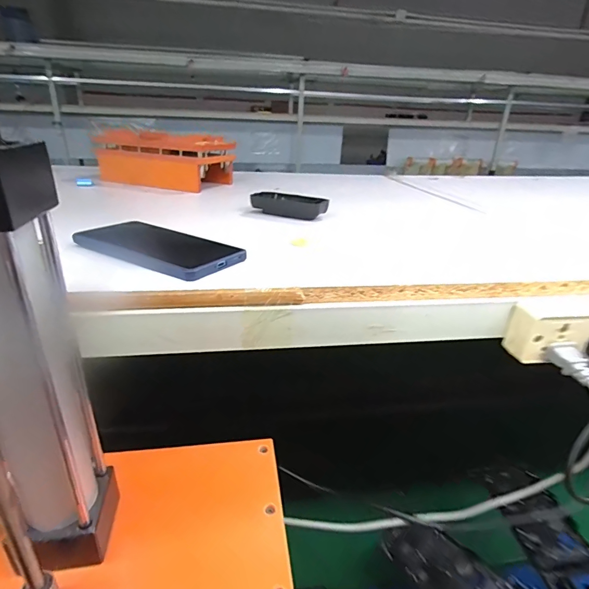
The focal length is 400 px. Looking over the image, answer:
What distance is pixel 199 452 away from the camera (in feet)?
0.97

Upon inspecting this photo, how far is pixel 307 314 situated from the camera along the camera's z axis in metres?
0.34

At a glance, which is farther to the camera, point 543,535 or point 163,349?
point 543,535

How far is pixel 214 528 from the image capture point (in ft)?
0.81

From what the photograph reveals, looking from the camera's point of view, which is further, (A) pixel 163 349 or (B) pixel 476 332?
(B) pixel 476 332

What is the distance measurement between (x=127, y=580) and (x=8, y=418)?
11.0 centimetres

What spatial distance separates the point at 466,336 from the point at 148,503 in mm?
296

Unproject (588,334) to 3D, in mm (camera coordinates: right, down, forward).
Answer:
(264, 36, 358)

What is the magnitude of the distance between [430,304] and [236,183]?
57.5cm

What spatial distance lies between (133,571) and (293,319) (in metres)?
0.20

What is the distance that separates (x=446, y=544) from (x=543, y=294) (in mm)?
354

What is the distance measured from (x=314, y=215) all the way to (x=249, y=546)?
0.42 metres

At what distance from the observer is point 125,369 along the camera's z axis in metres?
0.62

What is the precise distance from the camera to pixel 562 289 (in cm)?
37.6

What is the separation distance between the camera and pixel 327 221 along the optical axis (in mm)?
582

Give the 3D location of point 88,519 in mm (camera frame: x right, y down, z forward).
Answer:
(-111, 122, 215)

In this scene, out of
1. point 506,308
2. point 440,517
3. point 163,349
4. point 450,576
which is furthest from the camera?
point 450,576

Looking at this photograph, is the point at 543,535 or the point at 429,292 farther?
the point at 543,535

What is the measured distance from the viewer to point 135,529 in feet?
0.80

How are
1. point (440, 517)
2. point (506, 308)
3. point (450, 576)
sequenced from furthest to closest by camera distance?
1. point (450, 576)
2. point (440, 517)
3. point (506, 308)

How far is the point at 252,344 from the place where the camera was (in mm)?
341

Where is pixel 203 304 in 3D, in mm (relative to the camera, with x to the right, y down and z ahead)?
(-73, 8, 318)

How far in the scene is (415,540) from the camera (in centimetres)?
52.6
